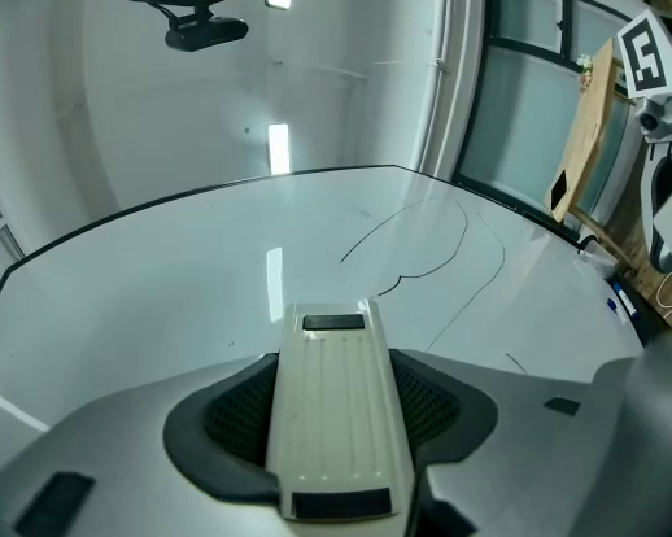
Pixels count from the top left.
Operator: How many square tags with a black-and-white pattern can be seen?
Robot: There is one square black-and-white tag.
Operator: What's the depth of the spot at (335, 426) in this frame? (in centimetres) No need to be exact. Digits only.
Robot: 6
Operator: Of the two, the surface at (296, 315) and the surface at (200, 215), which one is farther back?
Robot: surface at (200, 215)
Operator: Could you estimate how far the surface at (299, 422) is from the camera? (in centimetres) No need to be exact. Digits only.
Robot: 6
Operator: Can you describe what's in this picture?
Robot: A wide-angle view from a gripper shows a glossy white board with thin dark curved lines drawn on it, a pale ribbed piece in front, and a wooden surface by glass panels on the right.
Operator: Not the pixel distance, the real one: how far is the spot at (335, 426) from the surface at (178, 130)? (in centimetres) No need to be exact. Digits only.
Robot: 214
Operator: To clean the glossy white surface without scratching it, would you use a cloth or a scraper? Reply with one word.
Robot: Cloth
